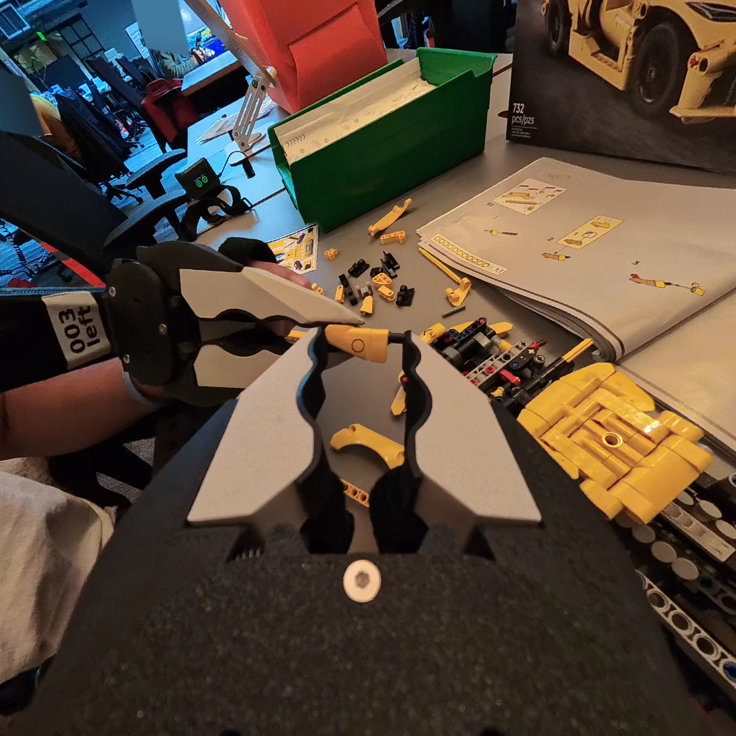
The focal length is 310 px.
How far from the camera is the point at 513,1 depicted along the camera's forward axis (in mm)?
2211

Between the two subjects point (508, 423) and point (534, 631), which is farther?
point (508, 423)

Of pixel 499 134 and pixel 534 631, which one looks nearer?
pixel 534 631

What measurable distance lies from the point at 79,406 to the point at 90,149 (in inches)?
158.99

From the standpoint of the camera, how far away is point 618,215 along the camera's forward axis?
0.291m

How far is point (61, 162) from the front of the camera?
194.5cm

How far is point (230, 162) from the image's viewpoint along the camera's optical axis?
0.813 m

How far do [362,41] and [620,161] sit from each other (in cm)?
74.0

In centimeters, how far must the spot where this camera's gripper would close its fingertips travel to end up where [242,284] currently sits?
6.6

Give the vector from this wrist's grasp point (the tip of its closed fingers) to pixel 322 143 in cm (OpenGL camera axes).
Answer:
(-7.5, 36.0, -36.4)

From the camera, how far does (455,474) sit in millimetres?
71

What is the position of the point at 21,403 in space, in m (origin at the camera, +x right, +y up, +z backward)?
(-0.343, -0.035, -0.306)

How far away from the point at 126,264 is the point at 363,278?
24.3cm

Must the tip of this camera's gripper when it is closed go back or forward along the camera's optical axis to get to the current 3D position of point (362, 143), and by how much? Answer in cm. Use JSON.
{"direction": "forward", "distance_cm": 22.8}

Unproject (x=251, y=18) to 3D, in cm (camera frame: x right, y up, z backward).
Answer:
(-25.6, 76.7, -67.8)

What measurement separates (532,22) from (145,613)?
0.555 meters

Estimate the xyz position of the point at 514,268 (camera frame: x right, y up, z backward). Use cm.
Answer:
(13.8, 9.4, -29.0)

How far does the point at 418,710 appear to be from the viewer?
3.8cm

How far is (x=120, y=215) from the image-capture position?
1067mm

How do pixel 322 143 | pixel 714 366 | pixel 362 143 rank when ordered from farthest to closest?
pixel 322 143, pixel 362 143, pixel 714 366

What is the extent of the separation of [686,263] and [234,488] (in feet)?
1.072

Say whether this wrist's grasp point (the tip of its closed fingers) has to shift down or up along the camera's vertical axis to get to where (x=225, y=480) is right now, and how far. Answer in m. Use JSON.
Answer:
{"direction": "down", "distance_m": 0.041}

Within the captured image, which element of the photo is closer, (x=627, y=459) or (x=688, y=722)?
(x=688, y=722)

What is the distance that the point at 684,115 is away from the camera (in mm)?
287

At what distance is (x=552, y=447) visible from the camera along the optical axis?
14.5 centimetres

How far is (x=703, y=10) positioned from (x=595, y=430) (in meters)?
0.367

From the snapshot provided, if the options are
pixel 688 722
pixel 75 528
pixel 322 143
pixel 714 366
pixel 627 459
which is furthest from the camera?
pixel 322 143
